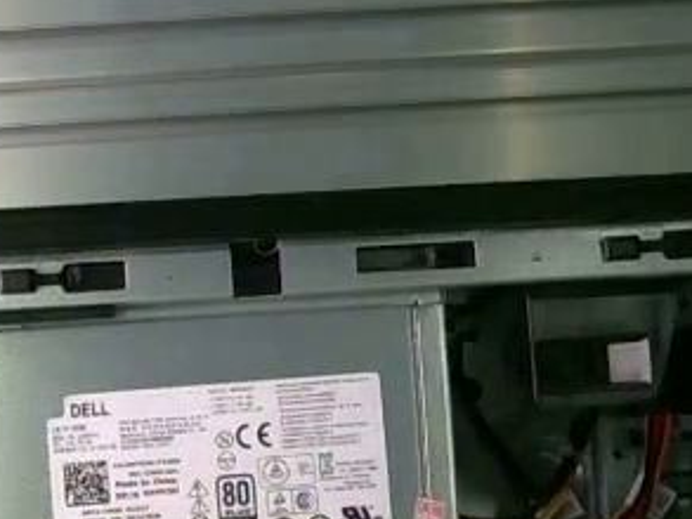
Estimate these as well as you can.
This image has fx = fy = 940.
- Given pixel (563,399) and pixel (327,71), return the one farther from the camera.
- Pixel (327,71).
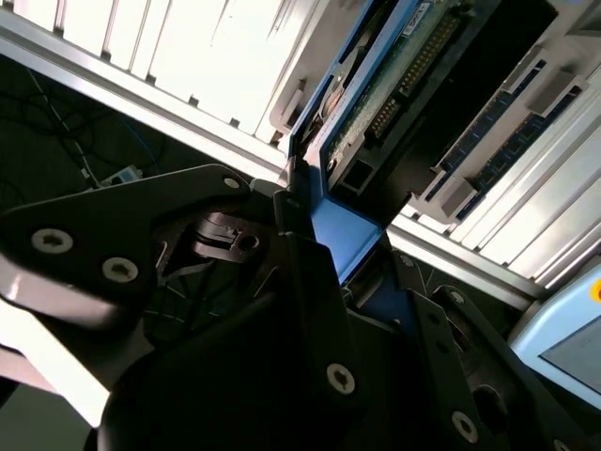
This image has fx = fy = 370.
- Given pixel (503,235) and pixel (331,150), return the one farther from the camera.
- Pixel (503,235).
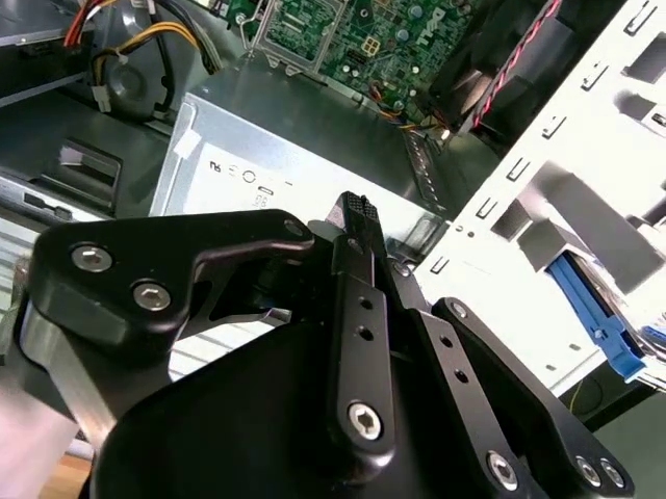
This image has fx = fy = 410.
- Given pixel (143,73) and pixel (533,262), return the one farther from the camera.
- Pixel (533,262).
